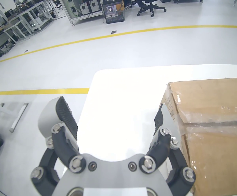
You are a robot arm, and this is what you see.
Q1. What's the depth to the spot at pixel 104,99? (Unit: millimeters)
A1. 463mm

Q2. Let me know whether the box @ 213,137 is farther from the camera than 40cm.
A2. No

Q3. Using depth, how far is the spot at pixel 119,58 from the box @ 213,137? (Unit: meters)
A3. 1.574m

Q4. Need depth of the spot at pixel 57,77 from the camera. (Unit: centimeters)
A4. 159.0cm

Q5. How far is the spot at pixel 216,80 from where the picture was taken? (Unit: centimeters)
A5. 23.8cm

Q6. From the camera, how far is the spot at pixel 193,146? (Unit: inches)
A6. 6.7in

